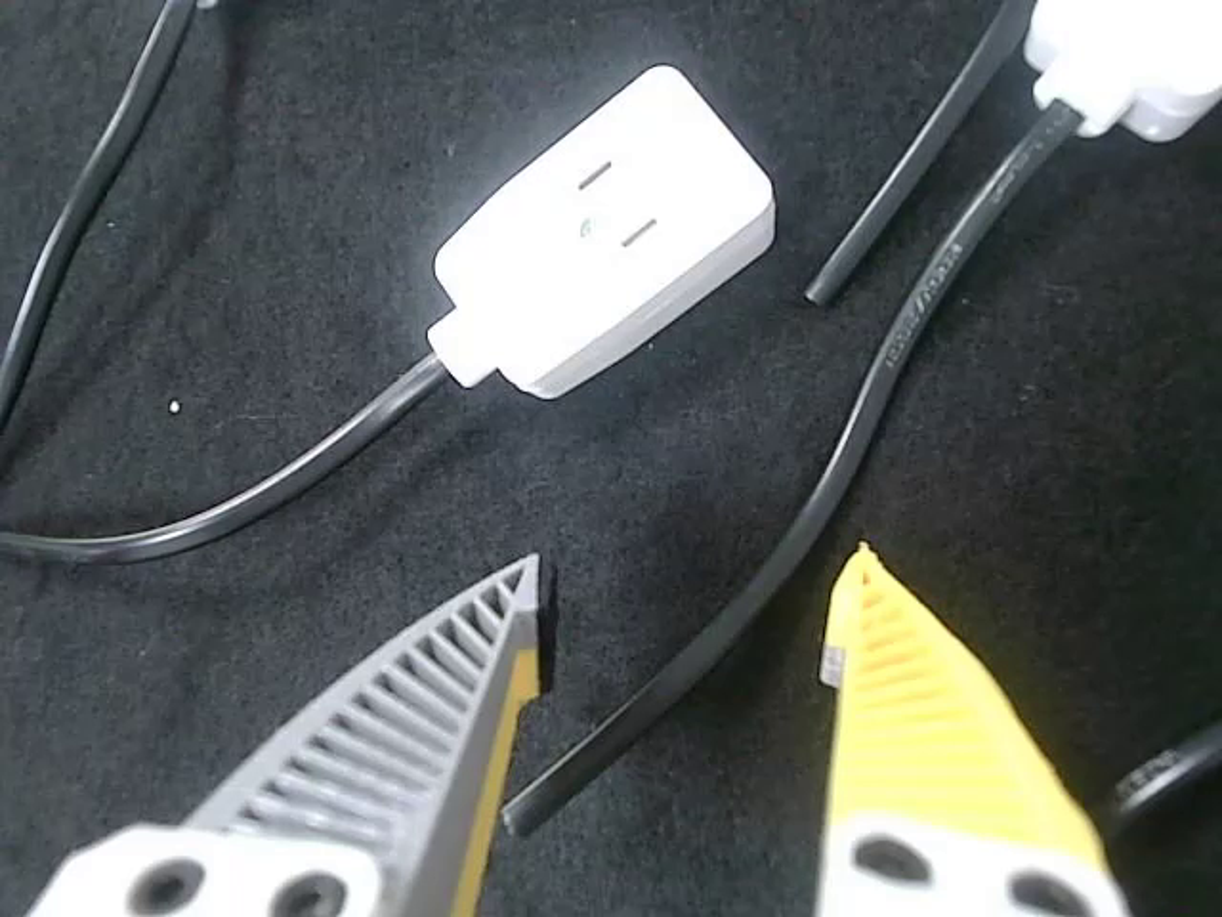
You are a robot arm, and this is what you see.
Input: Is the width of the outlet socket @ 602,232 above 2 cm? Yes or no?
Output: Yes.
Input: How long is the outlet socket @ 602,232, as best you can tell in cm? No need to be exact.
Output: 6 cm.
Input: Camera distance of the outlet socket @ 602,232 in cm? No need to be exact.
Output: 13 cm.
Input: What's the camera depth reading for the black counter @ 287,153 in cm? No need to be exact.
Output: 17 cm.
